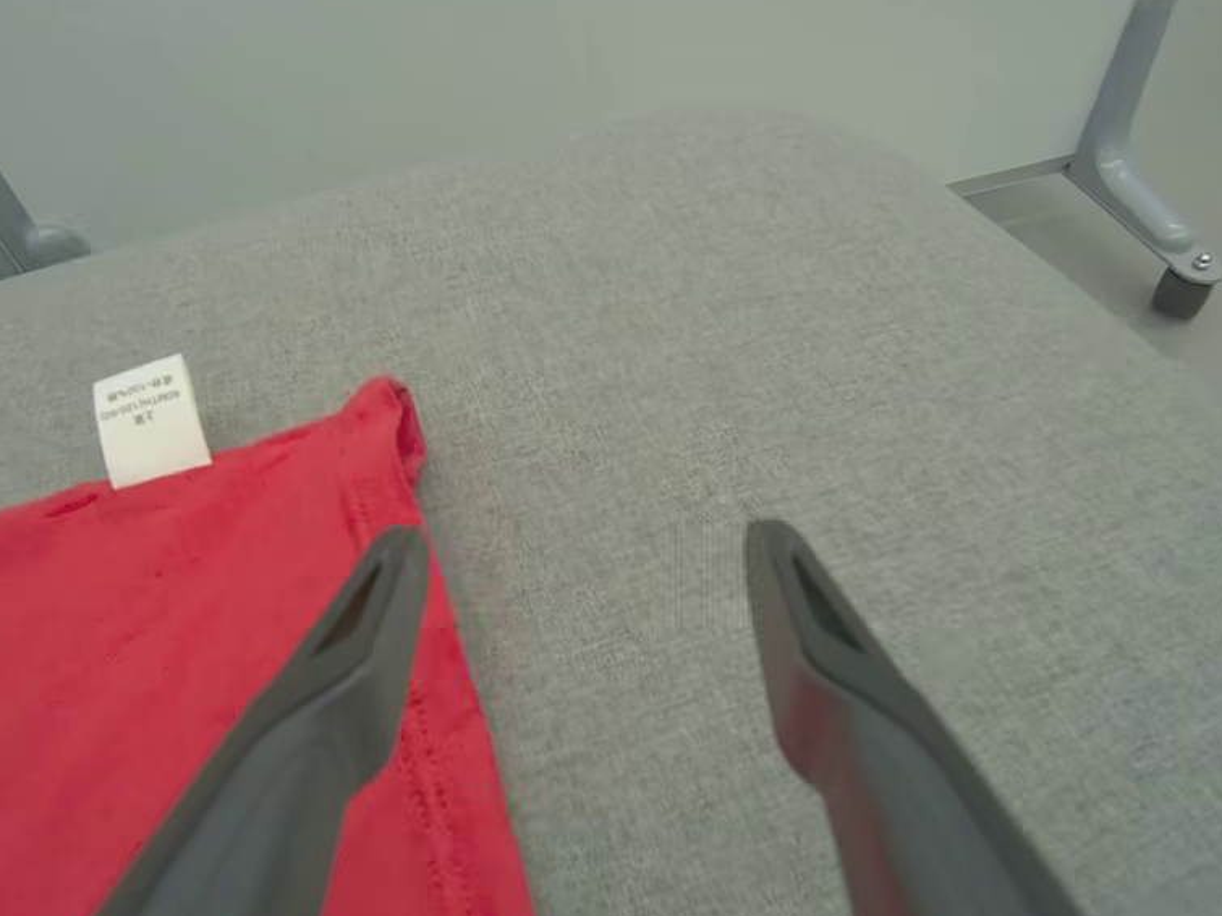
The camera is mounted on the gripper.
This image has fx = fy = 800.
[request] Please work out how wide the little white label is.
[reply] Approx. 0.027 meters.
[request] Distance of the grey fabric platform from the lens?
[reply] Approx. 0.234 meters.
